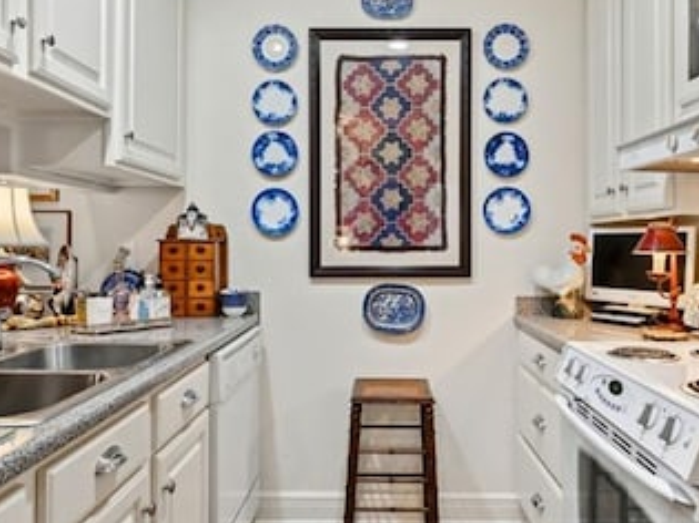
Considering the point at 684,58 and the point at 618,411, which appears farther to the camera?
the point at 684,58

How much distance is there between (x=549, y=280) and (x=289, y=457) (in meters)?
1.42

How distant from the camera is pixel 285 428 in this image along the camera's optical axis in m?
2.85

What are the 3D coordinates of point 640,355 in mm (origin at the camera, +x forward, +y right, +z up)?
(1705, 827, -266)

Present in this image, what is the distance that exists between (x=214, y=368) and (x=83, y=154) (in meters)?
0.83

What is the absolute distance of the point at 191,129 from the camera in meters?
2.84

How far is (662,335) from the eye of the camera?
200 centimetres

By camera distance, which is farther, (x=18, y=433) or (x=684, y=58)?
(x=684, y=58)

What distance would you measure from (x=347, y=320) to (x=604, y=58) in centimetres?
159

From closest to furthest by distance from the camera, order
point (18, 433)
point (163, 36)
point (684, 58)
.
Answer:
point (18, 433), point (684, 58), point (163, 36)

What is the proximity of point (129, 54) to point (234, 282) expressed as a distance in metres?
1.11

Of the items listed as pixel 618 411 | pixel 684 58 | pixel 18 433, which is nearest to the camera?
pixel 18 433

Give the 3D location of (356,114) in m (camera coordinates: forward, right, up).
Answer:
(2.79, 0.04, 0.68)

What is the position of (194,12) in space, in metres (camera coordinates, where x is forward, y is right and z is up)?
(2.81, -0.71, 1.15)

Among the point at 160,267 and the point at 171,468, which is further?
the point at 160,267

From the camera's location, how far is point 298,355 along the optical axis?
2.84 metres

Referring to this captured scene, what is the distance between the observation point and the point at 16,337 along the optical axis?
2.08 metres

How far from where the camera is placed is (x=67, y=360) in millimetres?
1990

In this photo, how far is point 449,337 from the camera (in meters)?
2.80

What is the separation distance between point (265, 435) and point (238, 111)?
4.89 ft

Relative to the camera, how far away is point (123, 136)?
2.11m

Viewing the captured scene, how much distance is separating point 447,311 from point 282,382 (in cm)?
82

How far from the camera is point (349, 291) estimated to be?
9.27 ft
